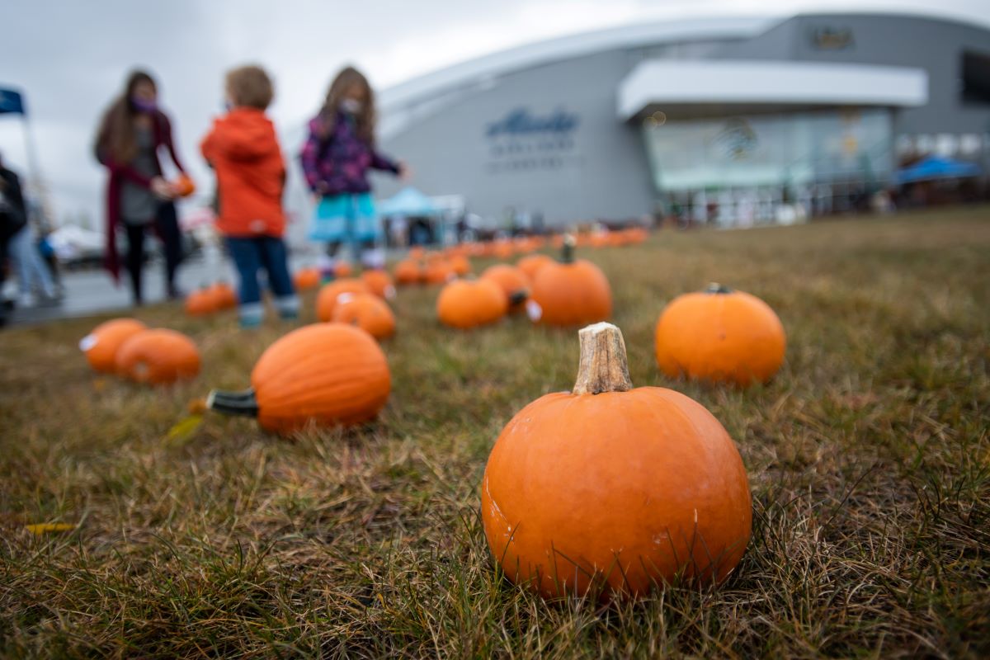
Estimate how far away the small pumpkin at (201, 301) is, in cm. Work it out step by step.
Endpoints: (184, 306), (215, 299)
Physical size ≈ 29.7 cm
Size in the image = √((215 - 184)² + (306 - 299)²) = 32 px
Focal length ≈ 520 px
Distance = focal length × physical size / size in the image = 520 × 29.7 / 32 = 482.6 cm
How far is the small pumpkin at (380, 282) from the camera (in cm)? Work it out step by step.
Endpoints: (369, 269), (392, 300)
Physical size ≈ 34.3 cm
Size in the image = √((392 - 369)² + (300 - 269)²) = 39 px
Distance = focal length × physical size / size in the image = 520 × 34.3 / 39 = 457.3 cm
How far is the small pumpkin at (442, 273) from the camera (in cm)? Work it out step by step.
Endpoints: (424, 274), (456, 274)
Physical size ≈ 36.9 cm
Size in the image = 456 - 424 = 32 px
Distance = focal length × physical size / size in the image = 520 × 36.9 / 32 = 599.6 cm
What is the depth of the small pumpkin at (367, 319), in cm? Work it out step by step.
Endpoints: (334, 304), (395, 329)
Physical size ≈ 38.4 cm
Size in the image = √((395 - 334)² + (329 - 304)²) = 66 px
Distance = focal length × physical size / size in the image = 520 × 38.4 / 66 = 302.5 cm
